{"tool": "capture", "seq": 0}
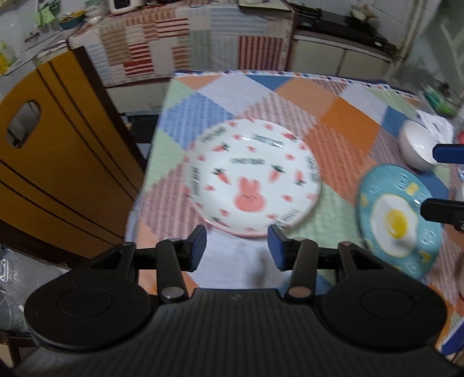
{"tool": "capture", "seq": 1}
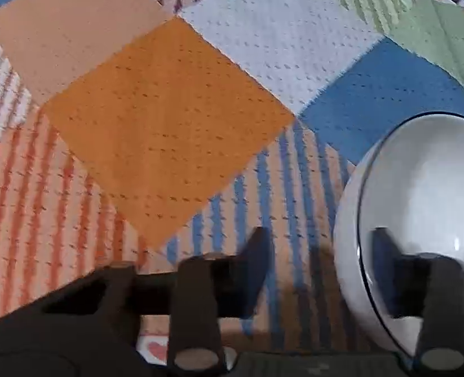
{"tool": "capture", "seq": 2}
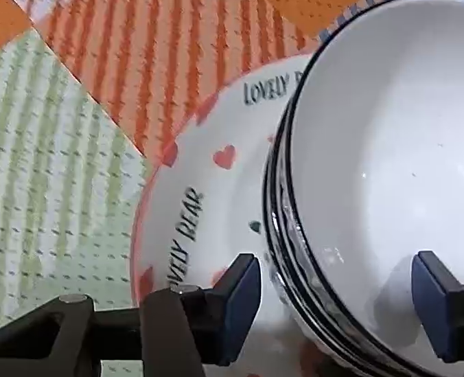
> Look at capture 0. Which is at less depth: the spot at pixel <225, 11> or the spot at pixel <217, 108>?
spot at pixel <217, 108>
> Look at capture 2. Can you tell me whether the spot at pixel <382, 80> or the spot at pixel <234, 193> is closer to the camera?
spot at pixel <382, 80>
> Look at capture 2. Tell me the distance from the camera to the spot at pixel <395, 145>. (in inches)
6.1
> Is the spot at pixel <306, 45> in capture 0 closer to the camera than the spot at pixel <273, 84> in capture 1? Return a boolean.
false
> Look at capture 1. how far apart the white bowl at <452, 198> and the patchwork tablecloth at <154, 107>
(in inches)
7.1
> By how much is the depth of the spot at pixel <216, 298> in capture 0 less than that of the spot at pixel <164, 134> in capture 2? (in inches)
7.8
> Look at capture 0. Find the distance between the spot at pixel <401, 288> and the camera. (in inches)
1.9
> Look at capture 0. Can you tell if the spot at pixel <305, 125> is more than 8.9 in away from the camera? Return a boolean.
true
